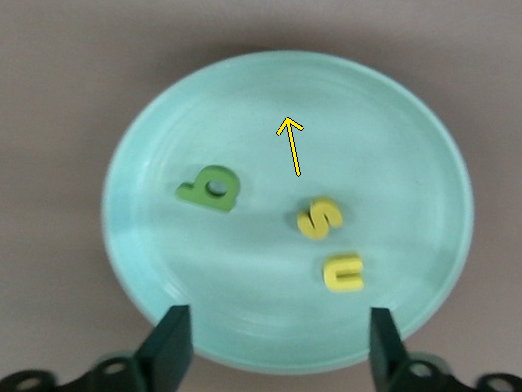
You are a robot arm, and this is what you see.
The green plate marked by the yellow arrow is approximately 7.7 inches in width.
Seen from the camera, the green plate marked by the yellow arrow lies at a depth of 8.9 inches.
